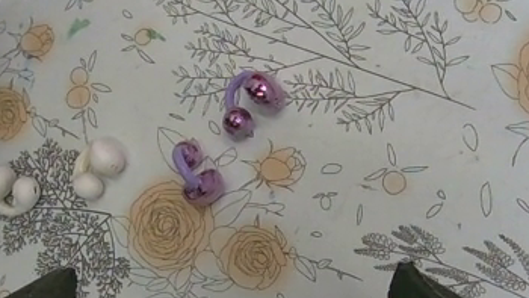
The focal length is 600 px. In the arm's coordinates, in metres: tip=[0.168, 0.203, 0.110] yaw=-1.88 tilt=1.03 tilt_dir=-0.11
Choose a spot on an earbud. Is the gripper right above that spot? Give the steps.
Earbud: at (2, 185)
Where the gripper would land: (309, 282)
Error right in the picture ≈ -0.144 m
Error up in the picture ≈ 0.044 m
Picture right, in the arm's axes = (cos(yaw), sin(yaw)) = (cos(-1.88), sin(-1.88)) = (-0.304, -0.953)
Picture up, in the arm's axes = (-sin(yaw), cos(yaw)) = (0.953, -0.304)
Move = error right × picture right + error up × picture up = -0.144 × (-0.304, -0.953) + 0.044 × (0.953, -0.304) = (0.086, 0.124) m
New position = tip + move = (0.168, 0.203) + (0.086, 0.124) = (0.254, 0.327) m
Distance to move = √(0.086² + 0.124²) = 0.151 m
Lined up (within 0.02 m)? 0.151 ≥ 0.02, so no
